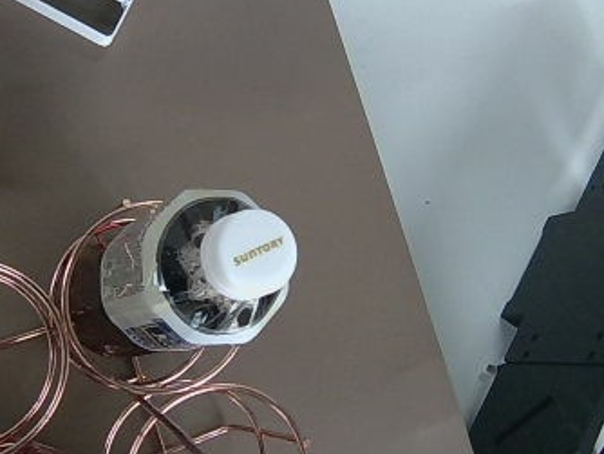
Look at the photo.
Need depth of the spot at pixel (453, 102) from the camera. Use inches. 27.9 inches
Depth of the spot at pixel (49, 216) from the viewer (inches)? 18.6 inches
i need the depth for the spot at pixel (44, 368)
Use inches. 18.1 inches
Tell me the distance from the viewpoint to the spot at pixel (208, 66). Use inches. 20.5 inches
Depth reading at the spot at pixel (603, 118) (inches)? 30.2 inches
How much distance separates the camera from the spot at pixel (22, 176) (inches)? 18.5 inches
